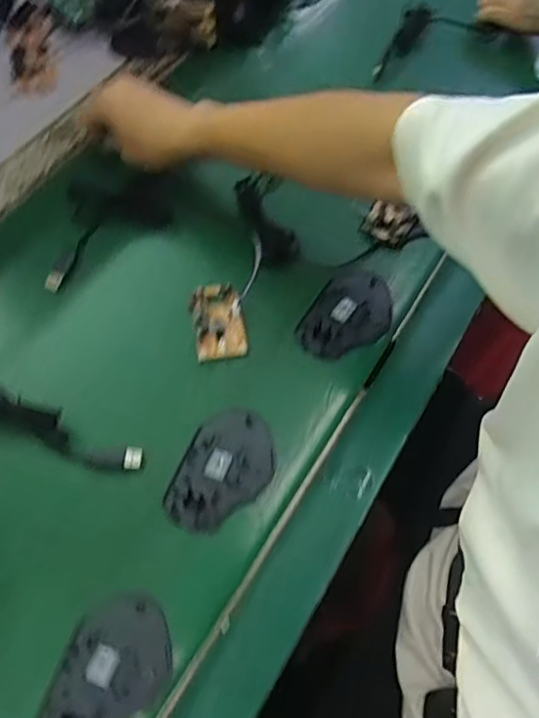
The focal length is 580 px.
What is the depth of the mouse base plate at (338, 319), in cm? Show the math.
Endpoints: (298, 324), (392, 324)
Real size ≈ 8.9 cm
Size in the image = 392 - 298 = 94 px
Distance from the camera = focal length · real size / size in the image = 580 · 8.9 / 94 = 54.9 cm
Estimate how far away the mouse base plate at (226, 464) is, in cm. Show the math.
Endpoints: (255, 413), (193, 533)
Real size ≈ 11.2 cm
Size in the image = √((255 - 193)² + (533 - 413)²) = 135 px
Distance from the camera = focal length · real size / size in the image = 580 · 11.2 / 135 = 48.1 cm
